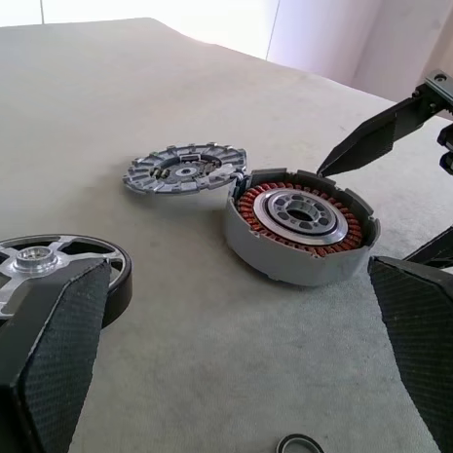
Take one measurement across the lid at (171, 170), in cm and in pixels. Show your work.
Real span ≈ 8.8 cm
Endpoints: (123, 175), (246, 163)
Span in the image = √((246 − 123)² + (175 − 163)²) = 124 px
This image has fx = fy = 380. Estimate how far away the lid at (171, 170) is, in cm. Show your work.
Distance = focal length × real span ÷ span in the image = 380 × 8.8 ÷ 124 = 27.0 cm
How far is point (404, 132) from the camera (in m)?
0.228
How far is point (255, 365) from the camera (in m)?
0.176
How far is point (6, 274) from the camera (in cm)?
16.3
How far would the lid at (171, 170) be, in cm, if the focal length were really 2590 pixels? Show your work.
Distance = focal length × real span ÷ span in the image = 2590 × 8.8 ÷ 124 = 183.8 cm
